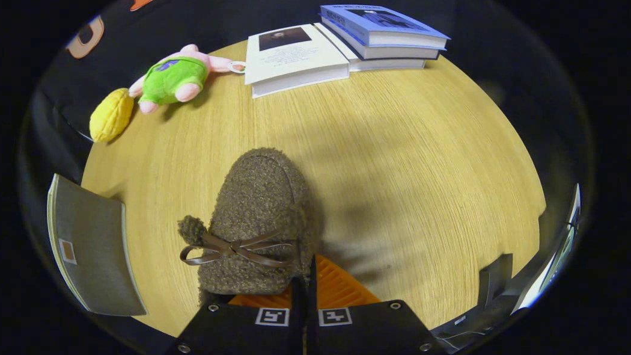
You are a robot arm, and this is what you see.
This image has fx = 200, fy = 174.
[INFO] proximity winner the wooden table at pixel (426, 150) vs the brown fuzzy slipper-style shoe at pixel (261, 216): The brown fuzzy slipper-style shoe.
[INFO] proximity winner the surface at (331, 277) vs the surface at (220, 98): The surface at (331, 277).
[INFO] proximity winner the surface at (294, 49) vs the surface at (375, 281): The surface at (375, 281).
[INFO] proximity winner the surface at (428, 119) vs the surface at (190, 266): The surface at (190, 266).
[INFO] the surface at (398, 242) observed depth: 0.19 m.
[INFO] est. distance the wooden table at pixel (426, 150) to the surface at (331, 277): 0.21 m.
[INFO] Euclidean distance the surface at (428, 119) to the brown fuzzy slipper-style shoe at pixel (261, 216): 0.26 m.
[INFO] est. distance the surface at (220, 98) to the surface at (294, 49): 0.17 m.
